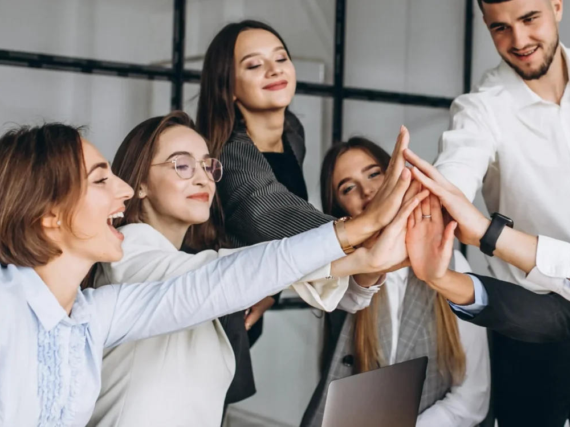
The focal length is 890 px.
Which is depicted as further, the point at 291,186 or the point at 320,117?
the point at 320,117

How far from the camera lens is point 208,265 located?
1.70m

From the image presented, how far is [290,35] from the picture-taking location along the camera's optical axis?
3.87 meters

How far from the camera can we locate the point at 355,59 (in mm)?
4002

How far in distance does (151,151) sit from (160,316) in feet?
1.51

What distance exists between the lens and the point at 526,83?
2.50 m

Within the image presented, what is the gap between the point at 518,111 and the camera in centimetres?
249

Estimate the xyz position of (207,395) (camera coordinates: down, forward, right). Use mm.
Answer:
(361, 1795, -152)

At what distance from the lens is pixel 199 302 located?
1.65 metres

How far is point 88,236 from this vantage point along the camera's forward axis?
5.10 feet

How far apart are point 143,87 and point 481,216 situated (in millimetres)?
2077

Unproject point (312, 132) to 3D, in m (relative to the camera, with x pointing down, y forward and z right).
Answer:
(-0.35, 3.90, 0.12)

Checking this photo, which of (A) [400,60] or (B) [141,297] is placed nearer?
(B) [141,297]

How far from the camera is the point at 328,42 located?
155 inches

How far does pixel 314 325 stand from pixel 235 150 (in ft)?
6.11

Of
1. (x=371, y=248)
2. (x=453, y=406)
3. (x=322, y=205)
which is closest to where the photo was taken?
(x=371, y=248)

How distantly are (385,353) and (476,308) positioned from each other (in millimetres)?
584

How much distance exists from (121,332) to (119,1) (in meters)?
2.12

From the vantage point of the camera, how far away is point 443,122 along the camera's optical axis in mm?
4303

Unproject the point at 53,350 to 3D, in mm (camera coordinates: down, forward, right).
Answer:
(225, 1519, -377)

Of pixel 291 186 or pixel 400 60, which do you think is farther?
pixel 400 60

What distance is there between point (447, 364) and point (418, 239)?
61 cm

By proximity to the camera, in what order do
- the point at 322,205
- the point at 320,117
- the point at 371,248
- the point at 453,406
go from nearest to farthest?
1. the point at 371,248
2. the point at 453,406
3. the point at 322,205
4. the point at 320,117
